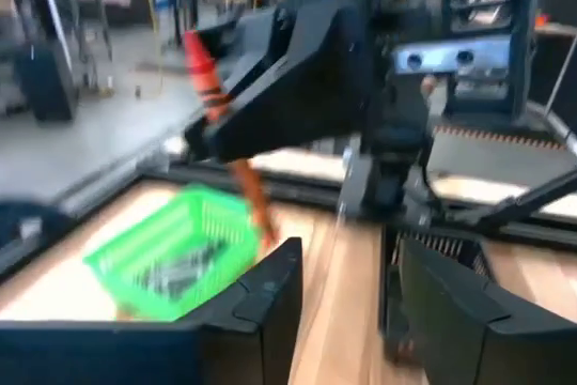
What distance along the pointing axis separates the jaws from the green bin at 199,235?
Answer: In the pointing direction, the distance still to close between the jaws and the green bin at 199,235 is 0.285 m.
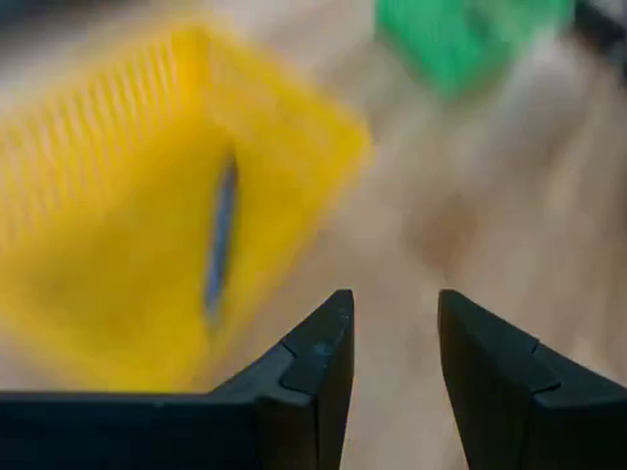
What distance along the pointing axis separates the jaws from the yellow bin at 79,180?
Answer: In the pointing direction, the distance still to close between the jaws and the yellow bin at 79,180 is 0.095 m.
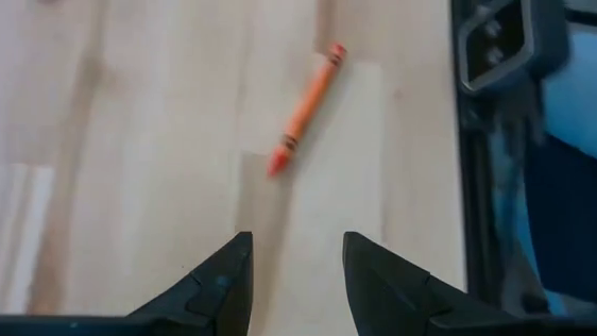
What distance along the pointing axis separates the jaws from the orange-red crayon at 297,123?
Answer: In the pointing direction, the distance still to close between the jaws and the orange-red crayon at 297,123 is 0.098 m.
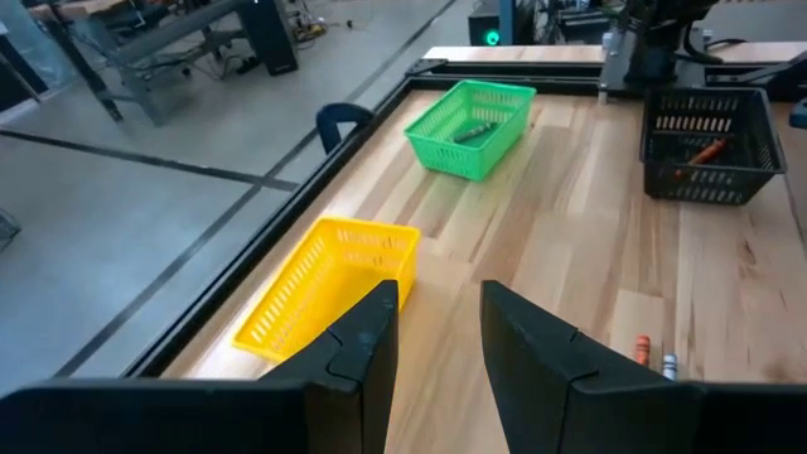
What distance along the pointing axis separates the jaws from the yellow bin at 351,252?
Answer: In the pointing direction, the distance still to close between the jaws and the yellow bin at 351,252 is 0.290 m.
